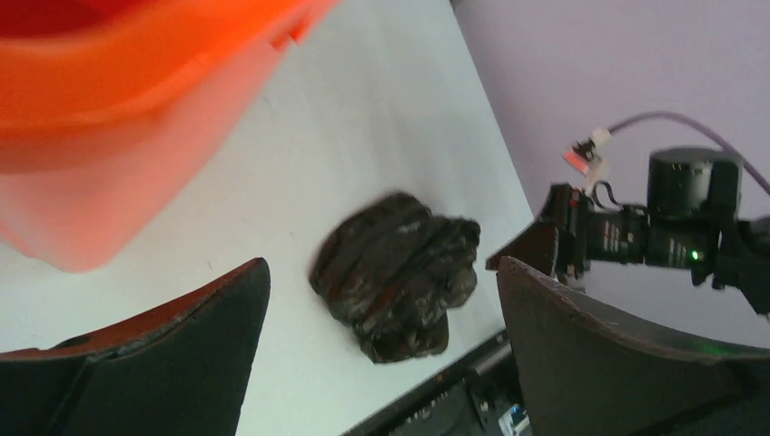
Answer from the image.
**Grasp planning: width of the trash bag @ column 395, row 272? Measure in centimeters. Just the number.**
20.2

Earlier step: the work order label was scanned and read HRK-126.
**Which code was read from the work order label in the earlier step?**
The work order label read HRK-126.

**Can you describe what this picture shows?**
A close-up from a gripper's camera shows a white tabletop with a crumpled black object, an orange container at one corner, and a black robot arm with a cable off to the right.

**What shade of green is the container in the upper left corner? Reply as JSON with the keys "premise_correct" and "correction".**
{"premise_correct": false, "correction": "The container in the upper left corner is orange, not green."}

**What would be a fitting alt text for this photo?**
A crumpled dark item lies on a white surface between two dark gripper fingers, with part of an orange container at the upper left.

